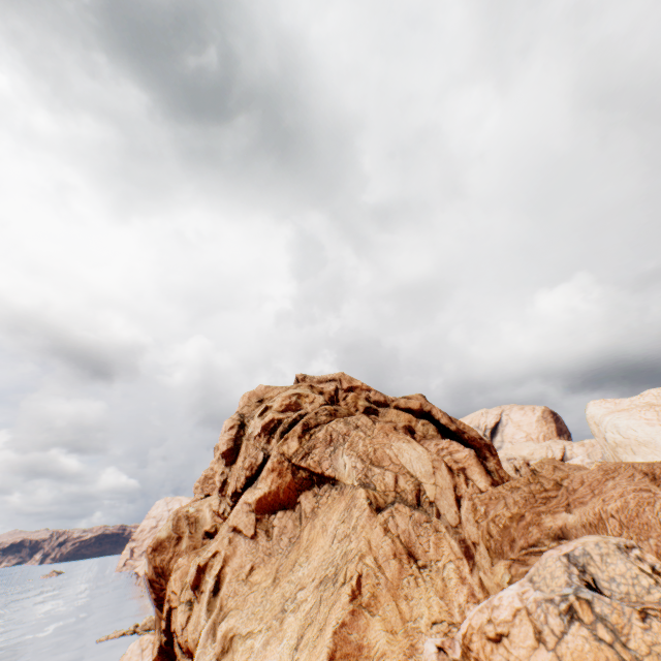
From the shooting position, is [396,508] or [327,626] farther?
[396,508]

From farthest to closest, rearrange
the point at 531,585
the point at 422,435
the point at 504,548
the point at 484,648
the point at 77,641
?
the point at 77,641 > the point at 422,435 > the point at 504,548 > the point at 531,585 > the point at 484,648

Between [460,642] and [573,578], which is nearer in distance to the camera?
[573,578]

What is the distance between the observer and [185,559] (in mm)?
26609

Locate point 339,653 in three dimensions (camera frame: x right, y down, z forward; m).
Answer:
(0.42, 15.60, 15.98)

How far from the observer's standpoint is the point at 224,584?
20922 mm

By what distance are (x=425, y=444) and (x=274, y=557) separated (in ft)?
53.9

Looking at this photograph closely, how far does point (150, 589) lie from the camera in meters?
36.6

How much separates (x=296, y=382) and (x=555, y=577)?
2898 centimetres

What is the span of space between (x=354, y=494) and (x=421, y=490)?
540 cm

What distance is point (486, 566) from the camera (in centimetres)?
2144

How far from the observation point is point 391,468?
26.0 meters

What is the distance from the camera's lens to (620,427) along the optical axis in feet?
92.9

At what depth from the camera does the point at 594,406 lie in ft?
114

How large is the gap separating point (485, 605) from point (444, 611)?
390 cm

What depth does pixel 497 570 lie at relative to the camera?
19.3 meters

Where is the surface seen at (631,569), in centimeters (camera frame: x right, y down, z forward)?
(1332, 1058, 1462)

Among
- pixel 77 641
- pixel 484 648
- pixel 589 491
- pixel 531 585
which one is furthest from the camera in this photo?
pixel 77 641

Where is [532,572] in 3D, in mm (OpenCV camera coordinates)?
(10119, 12137, 16562)

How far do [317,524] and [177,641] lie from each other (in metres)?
12.3

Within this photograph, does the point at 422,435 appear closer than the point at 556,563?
No

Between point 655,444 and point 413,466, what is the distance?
61.1 feet

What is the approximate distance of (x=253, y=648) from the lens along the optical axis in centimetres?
1744
